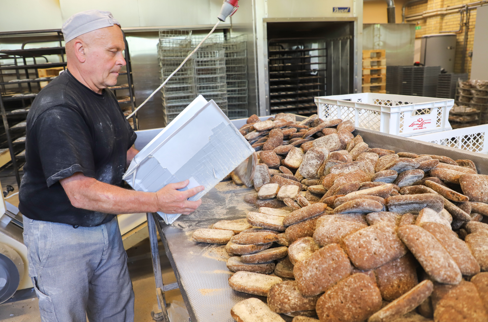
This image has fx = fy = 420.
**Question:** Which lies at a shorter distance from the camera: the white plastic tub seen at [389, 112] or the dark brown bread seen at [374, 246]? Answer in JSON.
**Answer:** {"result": "dark brown bread"}

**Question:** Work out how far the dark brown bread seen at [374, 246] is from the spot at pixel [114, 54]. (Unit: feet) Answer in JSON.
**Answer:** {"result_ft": 3.1}

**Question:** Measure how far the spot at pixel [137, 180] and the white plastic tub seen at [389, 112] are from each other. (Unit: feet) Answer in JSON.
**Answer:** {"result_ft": 3.6}

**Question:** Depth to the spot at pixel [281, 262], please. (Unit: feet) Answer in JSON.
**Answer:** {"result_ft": 3.7}

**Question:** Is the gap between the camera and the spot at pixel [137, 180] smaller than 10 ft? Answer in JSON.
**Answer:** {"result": true}

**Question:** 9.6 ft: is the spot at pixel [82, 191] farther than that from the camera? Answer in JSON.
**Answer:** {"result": false}

